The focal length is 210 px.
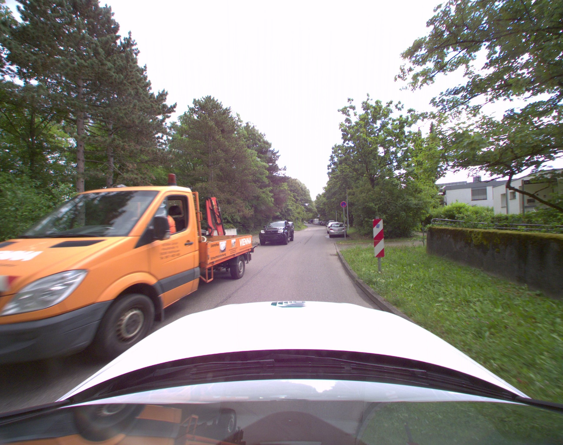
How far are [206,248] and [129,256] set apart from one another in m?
1.81

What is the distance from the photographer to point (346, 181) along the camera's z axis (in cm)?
2050

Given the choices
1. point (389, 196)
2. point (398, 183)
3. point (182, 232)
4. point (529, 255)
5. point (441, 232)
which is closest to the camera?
point (182, 232)

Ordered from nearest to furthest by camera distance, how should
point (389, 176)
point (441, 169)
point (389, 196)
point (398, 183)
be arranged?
point (441, 169) → point (398, 183) → point (389, 196) → point (389, 176)

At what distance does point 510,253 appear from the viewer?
4.30 m

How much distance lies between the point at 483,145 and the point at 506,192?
22.5 meters

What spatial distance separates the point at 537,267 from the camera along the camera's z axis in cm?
382

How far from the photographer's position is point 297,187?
241 feet

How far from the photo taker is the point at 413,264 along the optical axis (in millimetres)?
5681

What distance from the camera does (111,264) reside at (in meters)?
2.48

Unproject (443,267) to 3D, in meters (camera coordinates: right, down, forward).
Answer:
(4.11, 1.19, 5.47)

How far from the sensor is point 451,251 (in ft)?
20.3

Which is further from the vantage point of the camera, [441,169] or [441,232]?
[441,232]

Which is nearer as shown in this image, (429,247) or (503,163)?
(503,163)

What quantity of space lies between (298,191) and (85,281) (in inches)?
2851

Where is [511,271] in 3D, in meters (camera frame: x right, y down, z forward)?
(4.56, 1.01, 4.26)

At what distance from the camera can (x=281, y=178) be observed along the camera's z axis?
2972 cm

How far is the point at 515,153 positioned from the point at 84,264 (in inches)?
339

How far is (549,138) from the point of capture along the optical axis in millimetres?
4867

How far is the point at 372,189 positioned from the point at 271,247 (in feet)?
28.0

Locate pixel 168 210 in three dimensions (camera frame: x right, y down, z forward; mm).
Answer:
(-1891, -178, 3420)

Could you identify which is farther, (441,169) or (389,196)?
(389,196)

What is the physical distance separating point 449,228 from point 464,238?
0.66 metres
